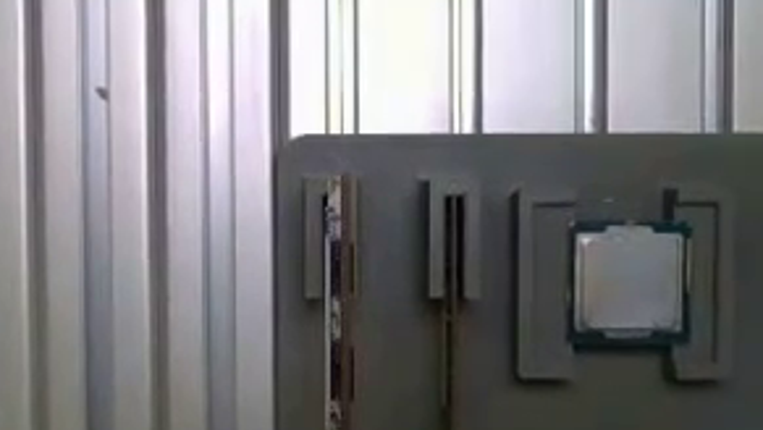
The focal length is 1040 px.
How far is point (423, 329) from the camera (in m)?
0.322
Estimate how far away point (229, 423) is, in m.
0.331
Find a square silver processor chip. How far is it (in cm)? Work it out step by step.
Location: (625, 266)
Endpoints: (630, 224), (630, 342)
Apparent size = 342 - 224 = 118 px
Real size: about 3.5 cm
Depth = focal length * real size / apparent size = 1040 * 3.5 / 118 = 30.8 cm
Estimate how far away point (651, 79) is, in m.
0.320
